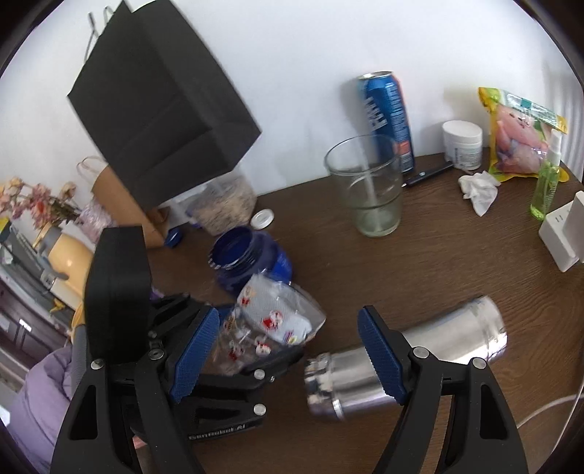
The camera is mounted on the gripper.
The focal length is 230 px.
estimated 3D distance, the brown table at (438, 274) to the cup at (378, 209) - 98 millimetres
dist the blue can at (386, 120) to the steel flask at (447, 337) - 274 millimetres
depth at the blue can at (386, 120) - 254 millimetres
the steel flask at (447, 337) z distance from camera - 127 millimetres
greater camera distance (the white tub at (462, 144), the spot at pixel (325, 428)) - the white tub at (462, 144)
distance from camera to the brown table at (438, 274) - 202 millimetres
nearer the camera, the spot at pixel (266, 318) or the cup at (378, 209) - the spot at pixel (266, 318)
